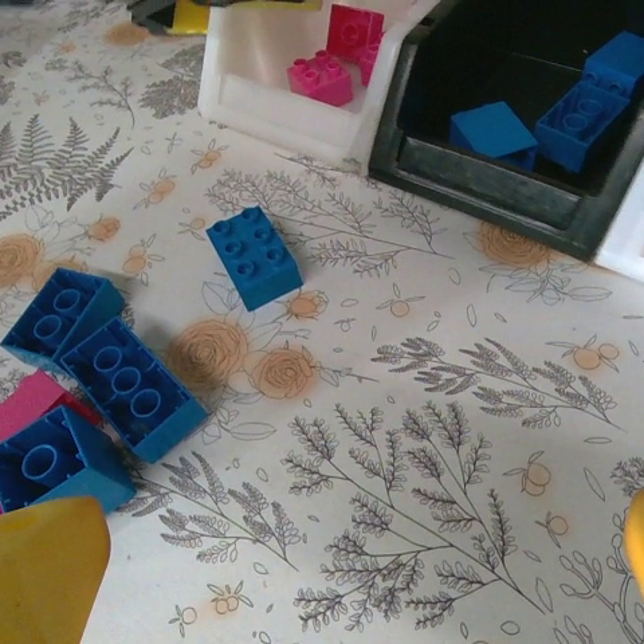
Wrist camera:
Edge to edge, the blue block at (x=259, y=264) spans 3.1 centimeters.
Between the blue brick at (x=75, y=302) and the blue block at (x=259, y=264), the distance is 9.5 centimeters.
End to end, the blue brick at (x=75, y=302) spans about 5.1 centimeters.
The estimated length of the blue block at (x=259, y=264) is 4.9 centimeters.
